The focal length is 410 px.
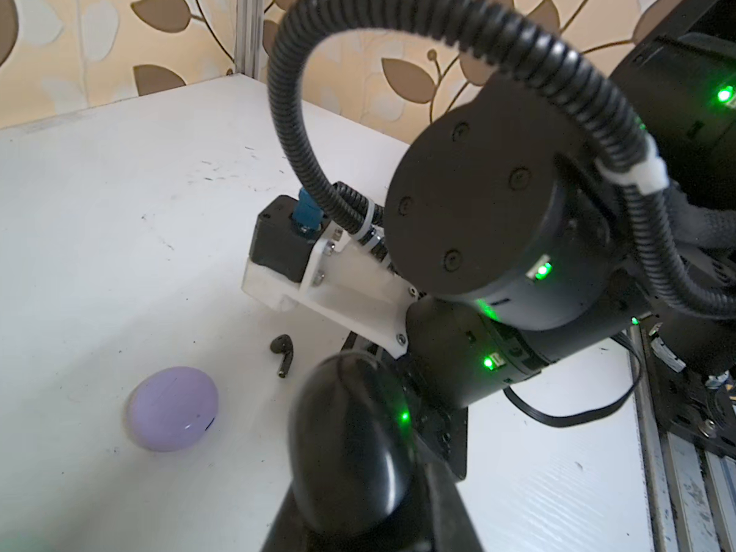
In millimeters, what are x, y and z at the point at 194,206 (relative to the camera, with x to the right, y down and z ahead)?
(-183, -70, 432)

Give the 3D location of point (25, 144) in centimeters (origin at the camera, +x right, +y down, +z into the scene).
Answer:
(-37.7, -13.7, 44.8)

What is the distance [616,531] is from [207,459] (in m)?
0.268

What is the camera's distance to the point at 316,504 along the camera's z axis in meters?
0.070

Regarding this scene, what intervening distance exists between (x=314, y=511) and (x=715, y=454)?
1.357 ft

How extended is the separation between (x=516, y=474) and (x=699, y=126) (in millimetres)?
233

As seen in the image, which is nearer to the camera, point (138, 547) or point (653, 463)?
point (138, 547)

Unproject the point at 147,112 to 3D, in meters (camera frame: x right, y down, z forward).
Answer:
(-0.308, -0.215, 0.564)

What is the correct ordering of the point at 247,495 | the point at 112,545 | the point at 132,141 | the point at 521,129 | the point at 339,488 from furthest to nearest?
the point at 132,141 > the point at 247,495 > the point at 112,545 > the point at 521,129 > the point at 339,488

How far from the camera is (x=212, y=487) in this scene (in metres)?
0.243

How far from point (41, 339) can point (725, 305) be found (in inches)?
14.75

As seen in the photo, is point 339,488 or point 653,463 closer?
point 339,488

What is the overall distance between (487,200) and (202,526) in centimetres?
22.2

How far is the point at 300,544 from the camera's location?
0.218ft

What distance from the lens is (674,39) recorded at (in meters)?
0.157

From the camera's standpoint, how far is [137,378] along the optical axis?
11.07 inches

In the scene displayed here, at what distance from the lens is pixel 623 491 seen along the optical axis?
0.299 metres

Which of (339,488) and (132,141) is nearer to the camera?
(339,488)

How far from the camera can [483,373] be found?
189 millimetres

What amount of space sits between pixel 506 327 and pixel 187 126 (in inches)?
21.13

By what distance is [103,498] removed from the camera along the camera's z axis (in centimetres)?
22.8

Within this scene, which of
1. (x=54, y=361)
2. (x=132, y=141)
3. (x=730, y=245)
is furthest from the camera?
(x=132, y=141)

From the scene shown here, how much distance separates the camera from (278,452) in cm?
26.6
